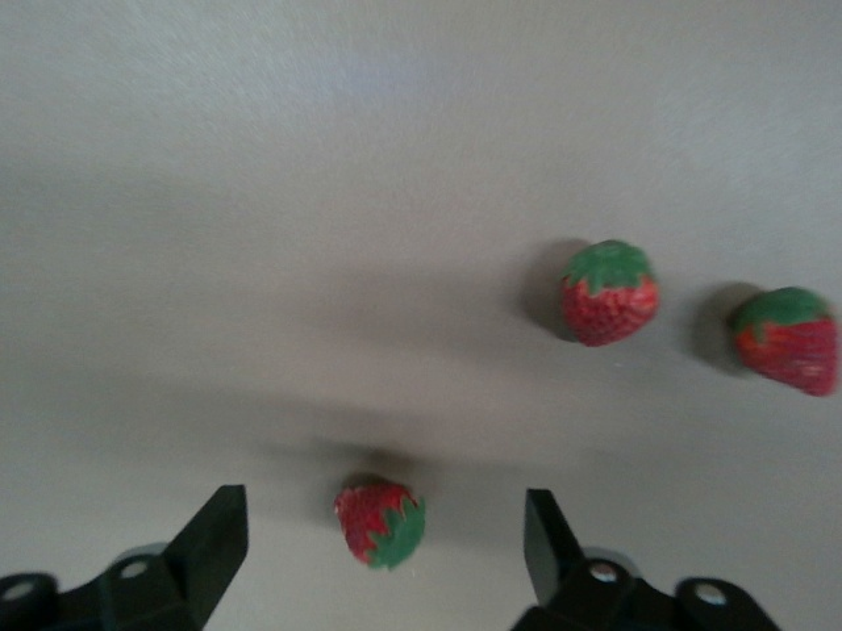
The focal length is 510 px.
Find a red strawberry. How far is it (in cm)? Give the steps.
Location: (382, 518)
Endpoints: (379, 483), (379, 567)
Size in pixels = 567 − 483 = 84 px
True size ≈ 3.0 cm
Distance from the camera = focal length × true size ÷ size in pixels = 510 × 3.0 ÷ 84 = 18.2 cm
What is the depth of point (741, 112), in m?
0.171
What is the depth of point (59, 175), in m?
0.176
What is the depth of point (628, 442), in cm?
20.4
